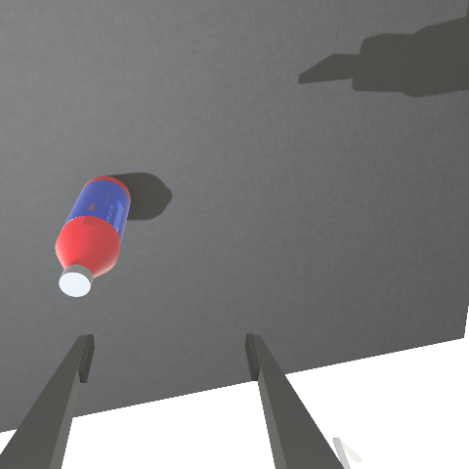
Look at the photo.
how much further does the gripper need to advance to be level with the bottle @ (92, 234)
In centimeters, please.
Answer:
Approximately 23.6 cm.
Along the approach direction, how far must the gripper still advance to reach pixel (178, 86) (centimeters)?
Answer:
Approximately 38.0 cm.
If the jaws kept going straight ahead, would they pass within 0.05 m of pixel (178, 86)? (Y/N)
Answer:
Y.
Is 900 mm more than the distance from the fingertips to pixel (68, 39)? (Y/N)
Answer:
Y.
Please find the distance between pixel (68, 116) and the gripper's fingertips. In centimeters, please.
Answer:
Approximately 40.2 cm.
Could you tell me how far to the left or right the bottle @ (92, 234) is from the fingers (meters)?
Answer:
Left: 0.086 m.
